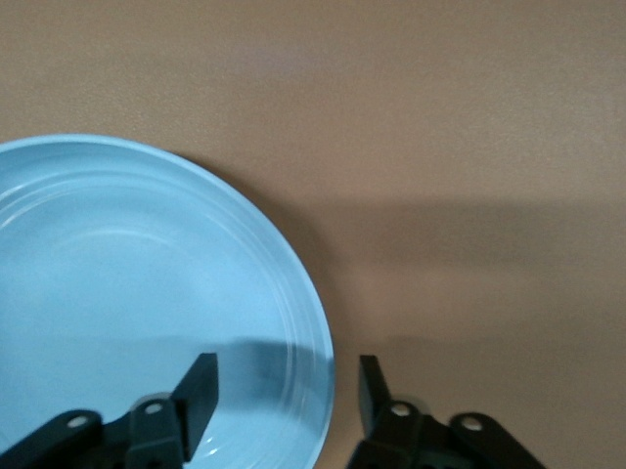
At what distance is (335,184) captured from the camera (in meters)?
0.166

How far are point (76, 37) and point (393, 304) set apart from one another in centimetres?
17.9

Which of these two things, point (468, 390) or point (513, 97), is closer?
point (513, 97)

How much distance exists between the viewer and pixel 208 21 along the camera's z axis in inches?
6.15

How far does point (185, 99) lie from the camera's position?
0.529ft

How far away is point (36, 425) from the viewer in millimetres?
179

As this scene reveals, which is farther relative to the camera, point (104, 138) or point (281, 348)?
point (281, 348)

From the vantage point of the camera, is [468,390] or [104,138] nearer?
[104,138]

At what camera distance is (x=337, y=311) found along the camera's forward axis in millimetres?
175

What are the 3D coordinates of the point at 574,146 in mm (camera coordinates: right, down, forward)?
(112, -39, 162)

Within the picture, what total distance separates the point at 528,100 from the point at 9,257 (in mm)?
236

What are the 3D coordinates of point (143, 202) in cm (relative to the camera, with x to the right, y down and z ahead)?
(-7.3, -1.4, 16.0)

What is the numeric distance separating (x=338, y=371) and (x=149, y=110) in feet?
0.479

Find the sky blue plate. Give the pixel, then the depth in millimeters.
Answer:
[128,313], 171 millimeters

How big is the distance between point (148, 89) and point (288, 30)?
6.4 cm

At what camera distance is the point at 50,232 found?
0.540 ft

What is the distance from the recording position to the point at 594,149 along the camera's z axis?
16.2 cm

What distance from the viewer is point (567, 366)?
0.585 ft
